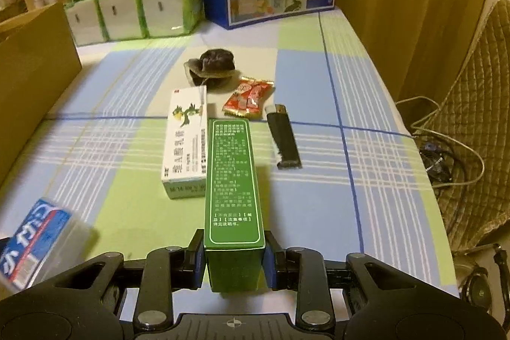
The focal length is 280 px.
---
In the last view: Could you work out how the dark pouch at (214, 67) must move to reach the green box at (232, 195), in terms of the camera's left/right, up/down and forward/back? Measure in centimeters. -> right 2.2 centimetres, down 13.6 centimetres and back 18.3 centimetres
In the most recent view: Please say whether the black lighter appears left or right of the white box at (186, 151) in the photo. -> right
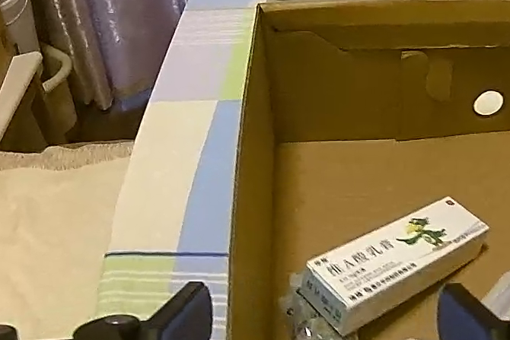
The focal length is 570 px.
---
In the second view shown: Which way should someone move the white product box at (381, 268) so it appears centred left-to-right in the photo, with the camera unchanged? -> left
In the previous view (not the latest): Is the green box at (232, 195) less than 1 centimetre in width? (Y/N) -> N
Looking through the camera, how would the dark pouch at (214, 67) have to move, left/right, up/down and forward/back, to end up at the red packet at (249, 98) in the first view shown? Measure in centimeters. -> right 4.1 centimetres, down 4.4 centimetres and back 1.3 centimetres
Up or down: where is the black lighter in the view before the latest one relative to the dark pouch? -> down
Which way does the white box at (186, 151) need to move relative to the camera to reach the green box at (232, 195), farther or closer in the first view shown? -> closer
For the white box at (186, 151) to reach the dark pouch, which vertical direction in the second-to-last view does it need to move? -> up
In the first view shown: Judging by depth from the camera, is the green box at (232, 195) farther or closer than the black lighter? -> closer
